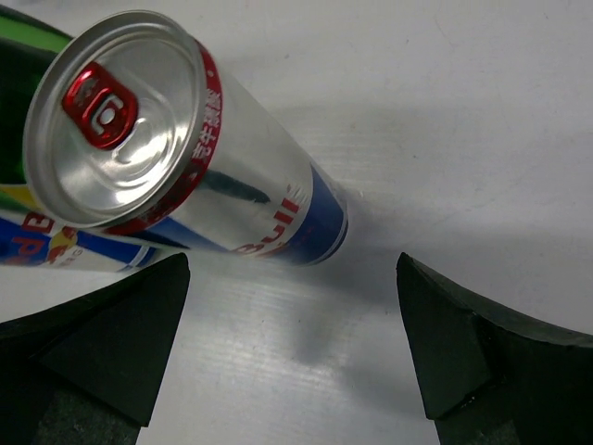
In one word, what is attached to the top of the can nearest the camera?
Tab
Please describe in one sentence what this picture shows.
The picture shows a silver and blue Red Bull can with a red pull tab on a pale surface, with other colourful items partly visible at the left and two dark gripper fingers at the bottom.
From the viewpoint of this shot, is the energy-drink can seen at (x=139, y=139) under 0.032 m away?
no
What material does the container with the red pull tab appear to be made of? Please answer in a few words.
Metal, probably aluminium
